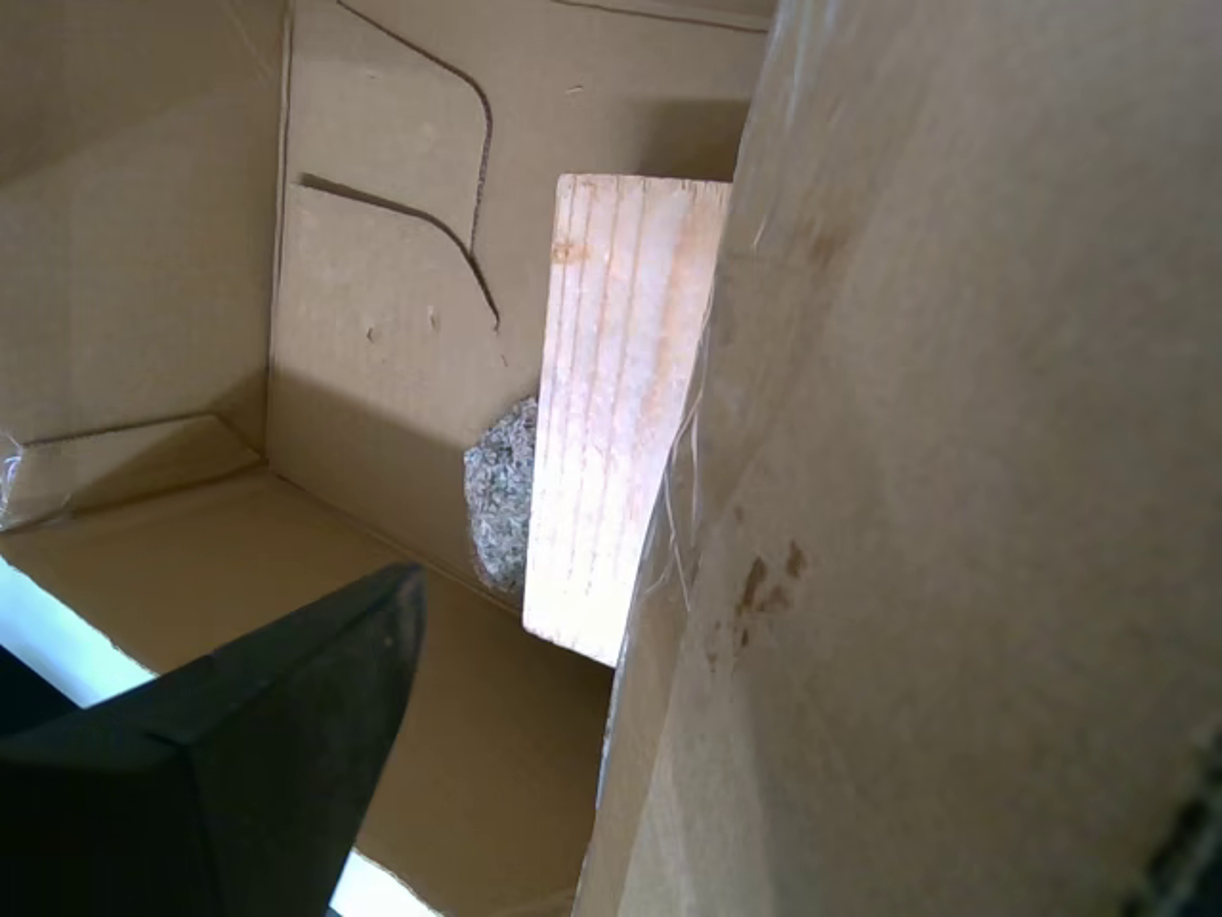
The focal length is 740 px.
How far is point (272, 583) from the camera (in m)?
0.25
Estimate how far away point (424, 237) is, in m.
0.25
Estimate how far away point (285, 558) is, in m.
0.27
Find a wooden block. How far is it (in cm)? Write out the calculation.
Position in the image: (634, 239)
Edge pixels: (598, 659), (644, 178)
Apparent size = sqrt((644 - 598)^2 + (659 - 178)^2) = 483 px
Physical size: about 12.2 cm
Depth = focal length * physical size / apparent size = 740 * 12.2 / 483 = 18.7 cm
